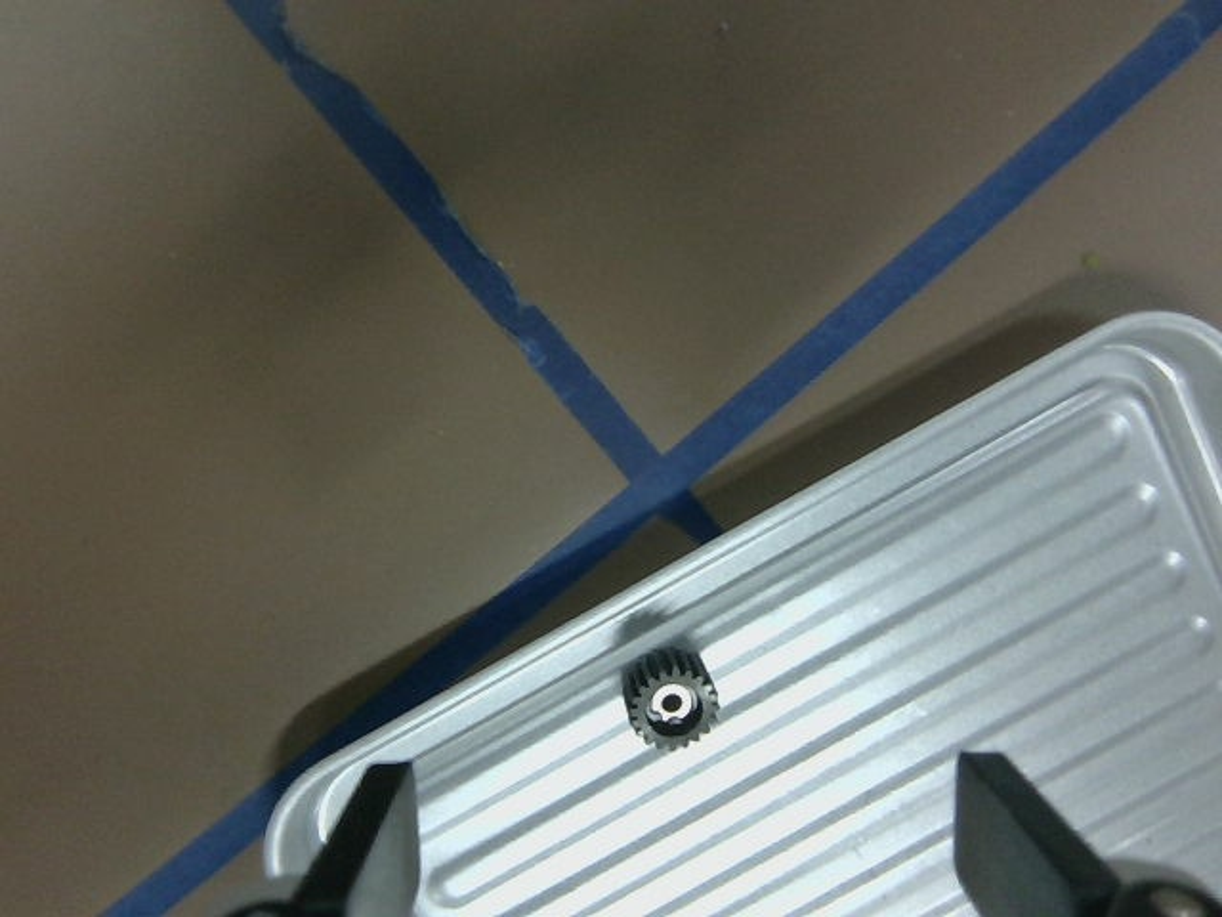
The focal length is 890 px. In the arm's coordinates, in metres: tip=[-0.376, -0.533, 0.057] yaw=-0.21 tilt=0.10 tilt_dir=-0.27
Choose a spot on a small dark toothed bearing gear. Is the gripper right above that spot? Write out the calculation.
Small dark toothed bearing gear: pixel (669, 686)
Spot straight below the gripper: (646, 682)
Error right in the image ≈ 0.006 m
Error up in the image ≈ -0.002 m
Image right, in the arm's axes = (cos(yaw), sin(yaw)) = (cos(-0.21), sin(-0.21)) = (0.978, -0.208)
Image up, in the arm's axes = (-sin(yaw), cos(yaw)) = (0.208, 0.978)
Move = error right * image right + error up * image up = 0.006 * (0.978, -0.208) + (-0.002) * (0.208, 0.978) = (0.005, -0.003) m
Goal = tip + move = (-0.376, -0.533) + (0.005, -0.003) = (-0.371, -0.536) m
Length of the move = sqrt(0.005^2 + (-0.003)^2) = 0.006 m
Lined up (within 0.02 m)? 0.006 < 0.02, so yes
